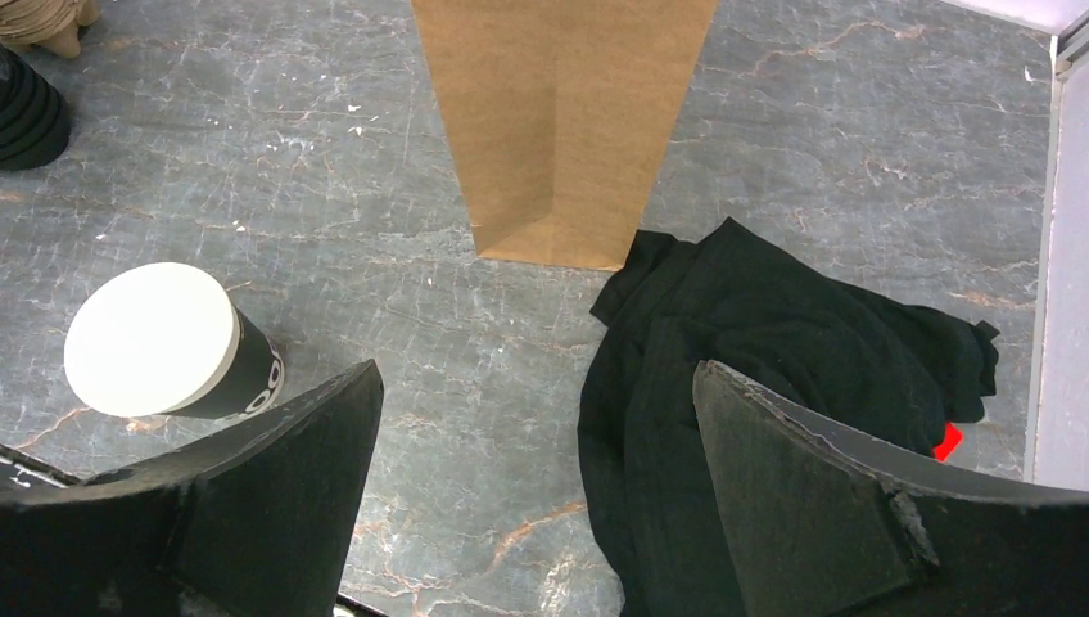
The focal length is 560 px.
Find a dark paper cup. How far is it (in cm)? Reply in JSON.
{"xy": [168, 354], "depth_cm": 30.2}
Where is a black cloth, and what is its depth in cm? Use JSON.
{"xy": [882, 363], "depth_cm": 35.0}
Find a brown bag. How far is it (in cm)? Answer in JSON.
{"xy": [561, 73], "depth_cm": 25.6}
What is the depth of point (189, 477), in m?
0.07
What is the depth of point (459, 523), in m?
0.38
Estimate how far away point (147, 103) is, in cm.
48.7
